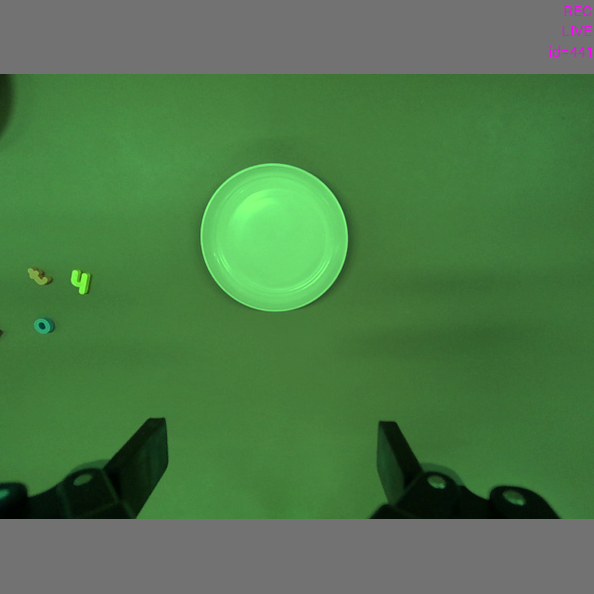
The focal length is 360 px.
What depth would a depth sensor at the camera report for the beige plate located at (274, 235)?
50.0 centimeters
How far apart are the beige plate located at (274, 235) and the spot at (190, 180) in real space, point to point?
13.7 centimeters
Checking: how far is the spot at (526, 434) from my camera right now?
56.5 centimeters
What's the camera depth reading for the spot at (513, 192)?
47.8 centimeters
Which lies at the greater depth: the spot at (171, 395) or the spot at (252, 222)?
the spot at (171, 395)
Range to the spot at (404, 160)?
47.4 centimeters
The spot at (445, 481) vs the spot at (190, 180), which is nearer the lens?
the spot at (445, 481)
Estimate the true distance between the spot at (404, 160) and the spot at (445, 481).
45.1 centimeters
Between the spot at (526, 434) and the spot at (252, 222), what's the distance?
53.7 centimeters
